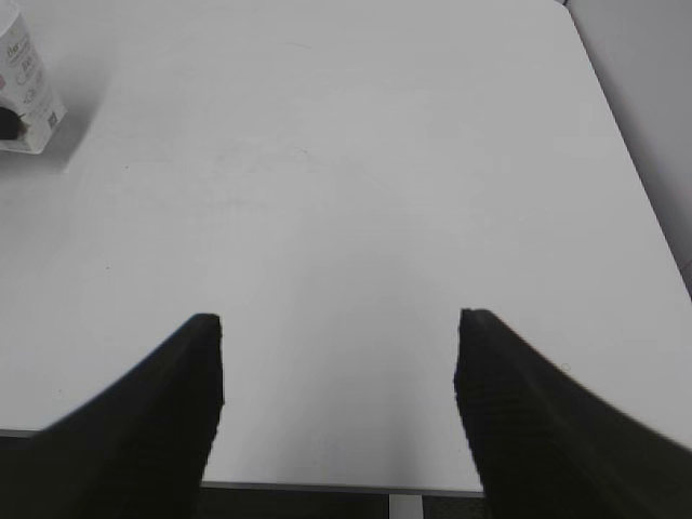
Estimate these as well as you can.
### Please estimate how far the bottle seen at (27,76) lies from pixel (72,383).
A. 3.8 cm
B. 7.0 cm
C. 12.6 cm
D. 22.9 cm
D

### Please estimate how far pixel (349,155) lies from pixel (660,69).
A. 79.2 cm
B. 49.9 cm
C. 31.4 cm
C

### Please estimate how far pixel (407,40) lies from pixel (483,72).
A. 4.3 cm
B. 6.4 cm
C. 14.1 cm
D. 9.5 cm
D

### Please estimate how far pixel (456,188) lies from pixel (596,483).
A. 15.1 cm
B. 42.5 cm
C. 25.4 cm
D. 71.1 cm
B

### Need depth of pixel (349,155) from the camera.
A. 48.6 cm
B. 10.2 cm
C. 106.3 cm
D. 22.3 cm
A

### What's the range from the camera to the bottle seen at (27,76)?
A. 26.9 cm
B. 39.8 cm
B

